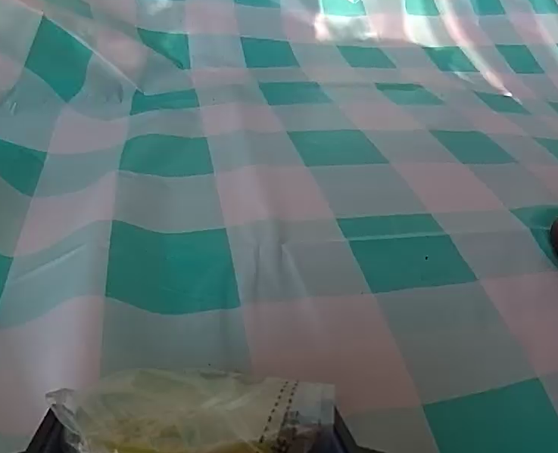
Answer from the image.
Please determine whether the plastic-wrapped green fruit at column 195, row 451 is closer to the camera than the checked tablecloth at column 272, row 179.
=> Yes.
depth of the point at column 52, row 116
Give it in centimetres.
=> About 30.6 cm.
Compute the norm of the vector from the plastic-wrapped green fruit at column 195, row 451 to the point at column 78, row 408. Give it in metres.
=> About 0.032 m apart.
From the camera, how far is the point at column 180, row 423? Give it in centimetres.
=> 9.2 cm or so.
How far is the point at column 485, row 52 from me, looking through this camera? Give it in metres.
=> The camera is 0.538 m from the point at column 485, row 52.
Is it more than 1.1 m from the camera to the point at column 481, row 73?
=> No.
